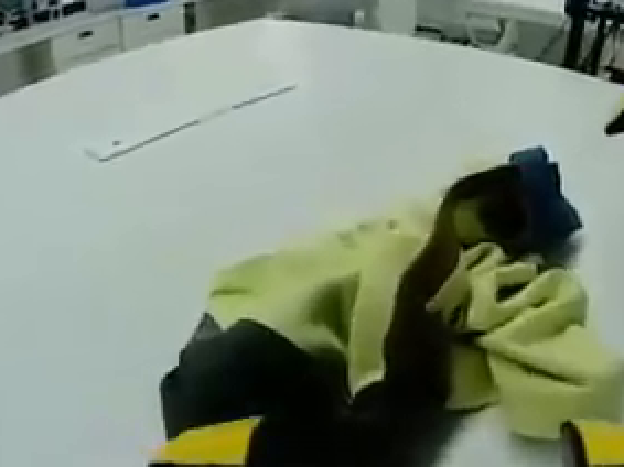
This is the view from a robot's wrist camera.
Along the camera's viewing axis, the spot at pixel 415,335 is 7.1 inches out.
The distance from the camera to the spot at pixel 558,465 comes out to 6.3 inches.
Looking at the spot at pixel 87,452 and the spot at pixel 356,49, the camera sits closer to the spot at pixel 87,452.
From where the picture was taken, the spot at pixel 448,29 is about 178.8 inches away.
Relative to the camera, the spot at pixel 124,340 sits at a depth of 9.8 inches.
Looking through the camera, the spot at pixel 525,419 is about 6.7 inches away.
